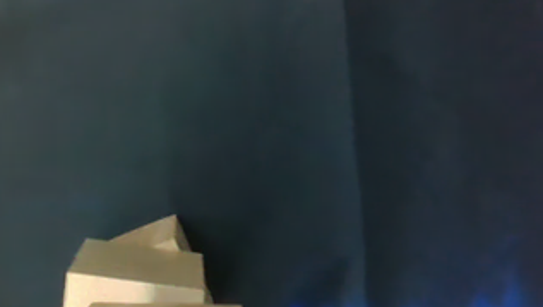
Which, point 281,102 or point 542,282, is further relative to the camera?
point 542,282

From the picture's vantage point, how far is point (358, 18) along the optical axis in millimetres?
432

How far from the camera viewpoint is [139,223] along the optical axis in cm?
43.4

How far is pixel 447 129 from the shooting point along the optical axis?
0.45 m

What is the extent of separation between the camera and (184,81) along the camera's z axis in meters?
0.43

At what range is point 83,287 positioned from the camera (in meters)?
0.32

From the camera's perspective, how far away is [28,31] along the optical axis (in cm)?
41.3

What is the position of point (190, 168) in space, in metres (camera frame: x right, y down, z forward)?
(-0.045, 0.009, 0.434)

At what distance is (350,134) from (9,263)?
0.21 m

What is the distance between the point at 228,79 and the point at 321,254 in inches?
4.45

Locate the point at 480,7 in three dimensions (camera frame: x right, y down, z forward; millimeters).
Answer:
(111, -78, 438)

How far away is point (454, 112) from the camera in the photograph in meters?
0.45

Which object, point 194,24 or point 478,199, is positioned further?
point 478,199

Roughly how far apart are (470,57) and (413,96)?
36 millimetres

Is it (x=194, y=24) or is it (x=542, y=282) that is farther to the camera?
(x=542, y=282)

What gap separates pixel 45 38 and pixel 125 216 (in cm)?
10.9

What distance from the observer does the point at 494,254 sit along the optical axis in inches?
18.04

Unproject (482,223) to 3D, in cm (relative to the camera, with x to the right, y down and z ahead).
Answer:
(11.7, 4.0, 45.5)

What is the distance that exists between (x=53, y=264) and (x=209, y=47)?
153 millimetres

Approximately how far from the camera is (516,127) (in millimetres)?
450

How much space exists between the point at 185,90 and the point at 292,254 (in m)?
0.11
